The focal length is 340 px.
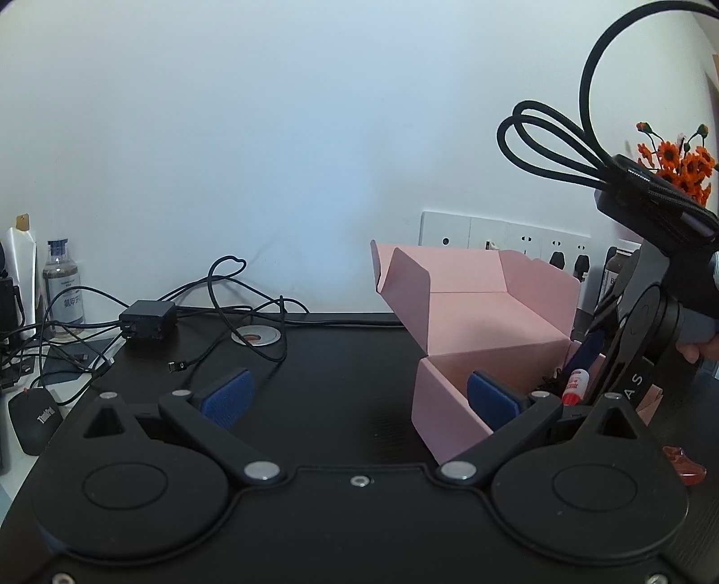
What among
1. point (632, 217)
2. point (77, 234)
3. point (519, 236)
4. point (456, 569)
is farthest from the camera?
point (519, 236)

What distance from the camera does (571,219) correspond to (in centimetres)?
57.4

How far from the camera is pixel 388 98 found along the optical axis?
17.51 inches

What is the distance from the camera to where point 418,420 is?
236 mm

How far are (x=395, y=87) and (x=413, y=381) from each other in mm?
417

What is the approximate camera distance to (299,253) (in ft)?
1.558

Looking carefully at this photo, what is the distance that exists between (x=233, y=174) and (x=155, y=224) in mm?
136

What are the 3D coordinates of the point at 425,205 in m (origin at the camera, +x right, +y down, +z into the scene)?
(0.101, -0.135, 0.499)

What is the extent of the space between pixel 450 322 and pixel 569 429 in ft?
0.685

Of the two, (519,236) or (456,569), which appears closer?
(456,569)

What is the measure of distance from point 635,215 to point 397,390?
24.0cm

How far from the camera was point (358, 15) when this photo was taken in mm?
395

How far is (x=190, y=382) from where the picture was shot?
27.0 centimetres

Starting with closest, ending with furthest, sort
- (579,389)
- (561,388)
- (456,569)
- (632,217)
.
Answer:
1. (456,569)
2. (632,217)
3. (579,389)
4. (561,388)

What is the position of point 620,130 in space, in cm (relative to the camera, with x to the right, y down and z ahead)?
(63.0, -39.2, 55.4)

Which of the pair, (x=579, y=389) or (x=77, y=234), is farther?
(x=77, y=234)

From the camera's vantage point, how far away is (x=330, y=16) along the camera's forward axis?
387 mm

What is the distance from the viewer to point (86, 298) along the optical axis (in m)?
0.402

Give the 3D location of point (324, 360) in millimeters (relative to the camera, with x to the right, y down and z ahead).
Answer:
(-37, 71, 346)

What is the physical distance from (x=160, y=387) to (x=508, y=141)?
613 mm

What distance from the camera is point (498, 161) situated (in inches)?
20.04

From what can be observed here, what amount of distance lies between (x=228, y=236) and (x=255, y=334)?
15.8cm

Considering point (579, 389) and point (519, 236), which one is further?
point (519, 236)
